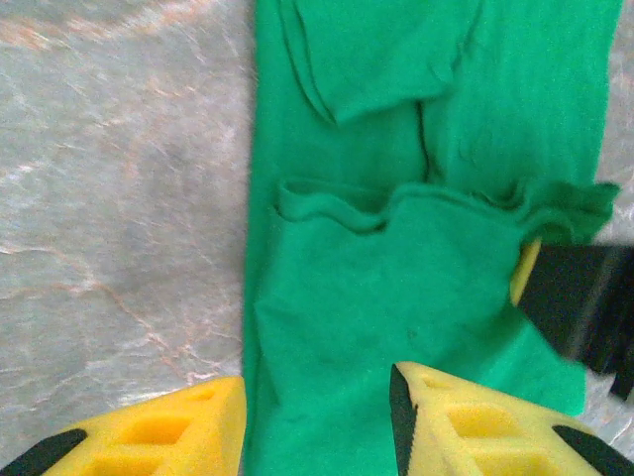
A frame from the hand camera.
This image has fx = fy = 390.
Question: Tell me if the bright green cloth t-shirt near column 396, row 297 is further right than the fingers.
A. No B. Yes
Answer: B

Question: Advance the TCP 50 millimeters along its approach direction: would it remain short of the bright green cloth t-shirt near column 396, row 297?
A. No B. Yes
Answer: B

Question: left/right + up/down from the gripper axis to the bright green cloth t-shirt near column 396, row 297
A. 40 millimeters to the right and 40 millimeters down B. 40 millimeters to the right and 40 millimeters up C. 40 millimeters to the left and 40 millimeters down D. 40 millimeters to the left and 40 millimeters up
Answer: A

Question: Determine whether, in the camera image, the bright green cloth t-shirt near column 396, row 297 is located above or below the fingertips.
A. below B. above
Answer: B

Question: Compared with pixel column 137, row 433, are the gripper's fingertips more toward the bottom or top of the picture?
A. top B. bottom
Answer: A

